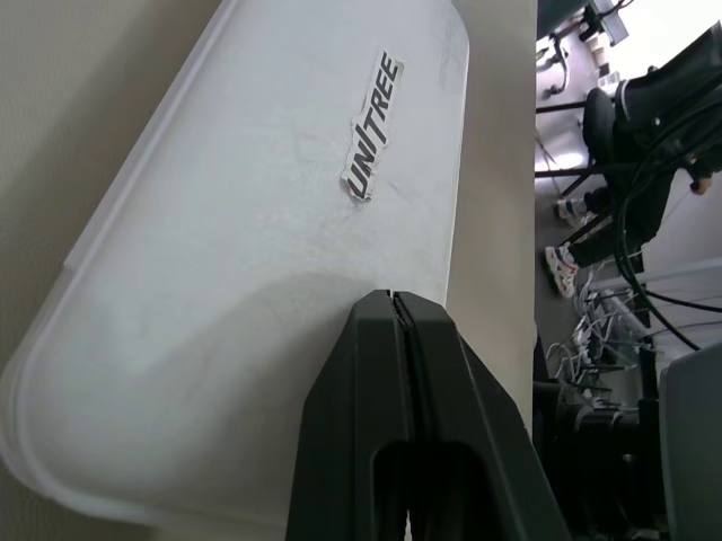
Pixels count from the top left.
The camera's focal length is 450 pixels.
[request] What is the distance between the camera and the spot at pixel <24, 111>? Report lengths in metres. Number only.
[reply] 0.096
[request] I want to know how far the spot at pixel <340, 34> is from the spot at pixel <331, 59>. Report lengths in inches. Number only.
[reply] 0.4
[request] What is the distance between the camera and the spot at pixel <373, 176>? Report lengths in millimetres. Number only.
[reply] 117
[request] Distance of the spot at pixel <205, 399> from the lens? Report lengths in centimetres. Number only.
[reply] 7.4
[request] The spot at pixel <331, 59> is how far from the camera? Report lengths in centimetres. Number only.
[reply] 11.6
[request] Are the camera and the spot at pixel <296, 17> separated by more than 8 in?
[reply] no
